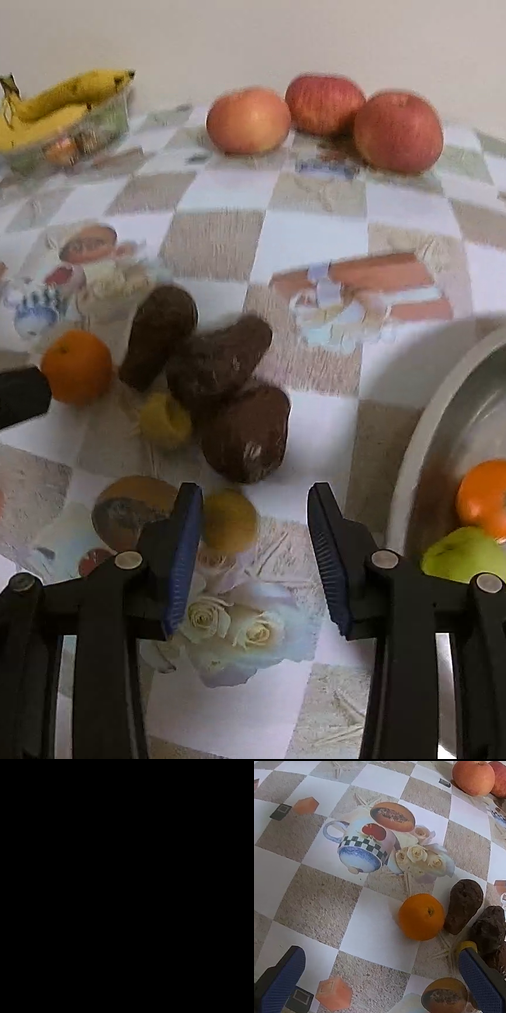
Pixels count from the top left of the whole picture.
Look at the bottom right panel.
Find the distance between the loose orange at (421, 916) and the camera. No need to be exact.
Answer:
14 cm
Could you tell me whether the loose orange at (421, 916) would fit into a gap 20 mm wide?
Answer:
no
